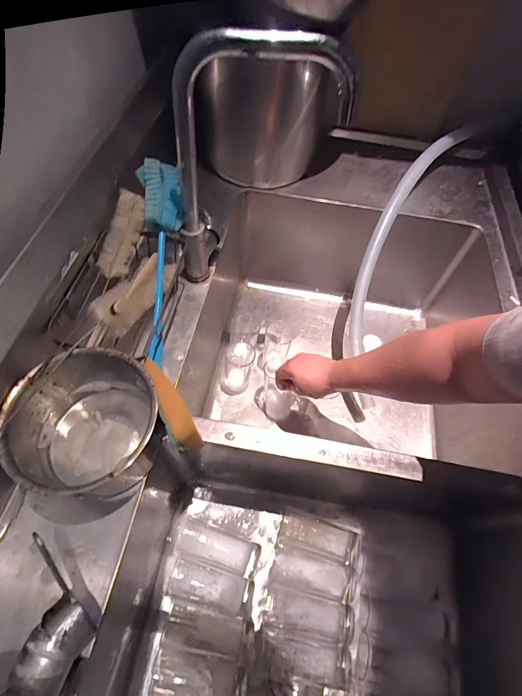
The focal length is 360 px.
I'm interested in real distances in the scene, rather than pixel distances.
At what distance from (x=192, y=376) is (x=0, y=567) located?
44.7 centimetres

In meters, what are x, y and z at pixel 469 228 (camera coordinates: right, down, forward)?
(0.440, -0.253, 0.749)

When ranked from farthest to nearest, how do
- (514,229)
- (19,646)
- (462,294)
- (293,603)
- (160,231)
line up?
(462,294) → (514,229) → (293,603) → (160,231) → (19,646)

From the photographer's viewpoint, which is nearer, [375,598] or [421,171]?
[375,598]

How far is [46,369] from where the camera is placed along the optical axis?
394 mm

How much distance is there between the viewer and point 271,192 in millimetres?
752

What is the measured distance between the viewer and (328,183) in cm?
77.7

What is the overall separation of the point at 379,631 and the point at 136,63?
116.4 centimetres

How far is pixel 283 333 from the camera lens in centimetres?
92.7

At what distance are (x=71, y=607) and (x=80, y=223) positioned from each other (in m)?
0.423

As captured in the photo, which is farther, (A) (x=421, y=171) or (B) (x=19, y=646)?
(A) (x=421, y=171)

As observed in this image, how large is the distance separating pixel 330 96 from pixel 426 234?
0.352 meters

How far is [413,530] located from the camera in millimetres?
644

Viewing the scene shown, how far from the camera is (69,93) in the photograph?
1.835 ft

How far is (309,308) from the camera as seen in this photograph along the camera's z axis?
972 millimetres

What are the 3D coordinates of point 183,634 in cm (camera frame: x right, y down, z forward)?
(-12.4, 45.6, 56.6)

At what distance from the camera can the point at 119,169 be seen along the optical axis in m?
0.531

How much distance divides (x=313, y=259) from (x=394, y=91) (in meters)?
0.447

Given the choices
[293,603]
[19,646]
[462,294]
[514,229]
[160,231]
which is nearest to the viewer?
[19,646]

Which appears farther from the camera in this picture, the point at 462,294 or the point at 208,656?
the point at 462,294

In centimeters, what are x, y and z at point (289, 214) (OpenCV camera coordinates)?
(6.7, -30.8, 81.9)

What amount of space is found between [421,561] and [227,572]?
1.098ft

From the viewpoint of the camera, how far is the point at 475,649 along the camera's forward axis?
1.980 ft
